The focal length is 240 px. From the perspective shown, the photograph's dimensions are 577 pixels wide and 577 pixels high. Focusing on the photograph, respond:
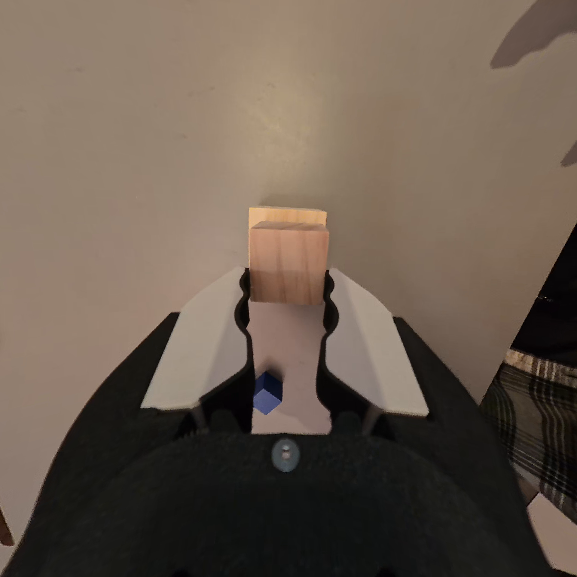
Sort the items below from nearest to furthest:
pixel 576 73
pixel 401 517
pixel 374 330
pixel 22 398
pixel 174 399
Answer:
pixel 401 517
pixel 174 399
pixel 374 330
pixel 576 73
pixel 22 398

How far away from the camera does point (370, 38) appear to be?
6.50 inches

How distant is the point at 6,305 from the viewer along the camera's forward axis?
229 millimetres

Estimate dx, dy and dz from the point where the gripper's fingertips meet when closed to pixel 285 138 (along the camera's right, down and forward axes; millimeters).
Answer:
(-2, -104, 41)

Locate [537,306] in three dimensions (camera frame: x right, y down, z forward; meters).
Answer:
(0.297, 0.022, 0.289)

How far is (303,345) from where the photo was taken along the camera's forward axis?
247 millimetres

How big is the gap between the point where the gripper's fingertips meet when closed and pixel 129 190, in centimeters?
15.5

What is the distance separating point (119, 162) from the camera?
0.189m

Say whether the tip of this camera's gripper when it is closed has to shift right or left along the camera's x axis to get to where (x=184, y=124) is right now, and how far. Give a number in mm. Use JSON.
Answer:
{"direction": "left", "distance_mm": 77}

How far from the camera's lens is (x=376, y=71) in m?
0.171

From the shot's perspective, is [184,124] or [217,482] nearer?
[217,482]

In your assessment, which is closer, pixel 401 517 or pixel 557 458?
pixel 401 517

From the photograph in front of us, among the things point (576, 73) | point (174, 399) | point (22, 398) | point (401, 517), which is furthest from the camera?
point (22, 398)

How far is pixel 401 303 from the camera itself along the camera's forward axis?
0.763 ft

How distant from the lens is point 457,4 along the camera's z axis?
6.27 inches

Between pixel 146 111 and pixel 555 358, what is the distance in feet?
1.532

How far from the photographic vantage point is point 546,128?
0.602ft

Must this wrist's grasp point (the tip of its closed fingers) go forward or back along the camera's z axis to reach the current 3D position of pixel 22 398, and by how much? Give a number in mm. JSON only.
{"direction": "forward", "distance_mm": 123}

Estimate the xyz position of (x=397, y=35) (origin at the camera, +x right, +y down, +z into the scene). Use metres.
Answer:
(0.074, -0.172, 0.165)

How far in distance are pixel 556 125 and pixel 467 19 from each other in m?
0.103

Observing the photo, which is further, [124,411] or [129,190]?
[129,190]

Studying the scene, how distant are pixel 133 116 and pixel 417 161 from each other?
219 mm

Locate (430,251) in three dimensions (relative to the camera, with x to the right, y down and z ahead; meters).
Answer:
(0.127, -0.033, 0.215)

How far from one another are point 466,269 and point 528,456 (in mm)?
273

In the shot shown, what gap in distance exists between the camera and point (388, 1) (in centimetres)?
15.9

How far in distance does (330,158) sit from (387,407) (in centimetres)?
18.4
